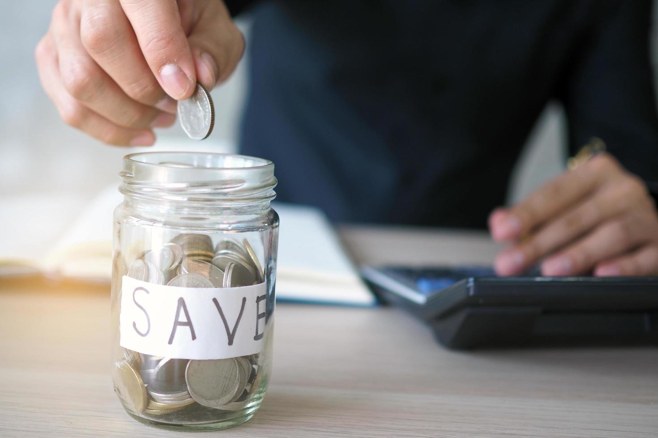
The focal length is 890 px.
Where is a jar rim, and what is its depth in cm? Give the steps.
Position in the image: (198, 177)
Endpoints: (119, 174), (275, 180)
Span in the image = sqrt((275 - 119)^2 + (180 - 174)^2) = 156 px
True span: about 6.4 cm
Distance from the camera = focal length * true span / span in the image = 890 * 6.4 / 156 = 36.5 cm
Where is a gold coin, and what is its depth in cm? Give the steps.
Position in the image: (131, 386)
Endpoints: (120, 360), (141, 411)
Span in the image = sqrt((141 - 120)^2 + (411 - 360)^2) = 55 px
True span: about 2.2 cm
Distance from the camera = focal length * true span / span in the image = 890 * 2.2 / 55 = 35.6 cm
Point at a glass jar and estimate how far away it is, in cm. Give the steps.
Position in the image: (194, 288)
Endpoints: (188, 428), (198, 154)
Span in the image = sqrt((198 - 188)^2 + (428 - 154)^2) = 274 px
True span: about 11.1 cm
Distance from the camera = focal length * true span / span in the image = 890 * 11.1 / 274 = 36.1 cm
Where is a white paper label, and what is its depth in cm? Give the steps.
Position in the image: (191, 320)
Endpoints: (119, 316), (264, 323)
Span in the image = sqrt((264 - 119)^2 + (323 - 316)^2) = 145 px
True span: about 5.8 cm
Distance from the camera = focal length * true span / span in the image = 890 * 5.8 / 145 = 35.6 cm
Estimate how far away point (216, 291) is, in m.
0.353
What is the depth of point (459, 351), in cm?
48.3
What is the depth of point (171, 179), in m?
0.355
